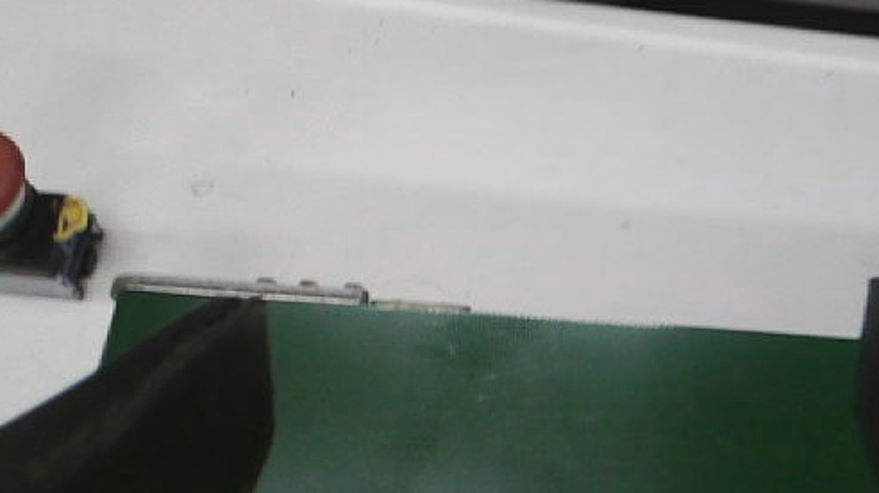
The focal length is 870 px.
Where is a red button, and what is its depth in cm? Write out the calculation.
Location: (9, 170)
Edge pixels: (8, 138), (8, 209)
Apparent span = 209 - 138 = 71 px
Real span ≈ 2.4 cm
Distance = focal length * real span / apparent span = 870 * 2.4 / 71 = 29.4 cm
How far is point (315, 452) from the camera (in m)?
0.26
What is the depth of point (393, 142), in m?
0.39
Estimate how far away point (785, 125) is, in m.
0.42
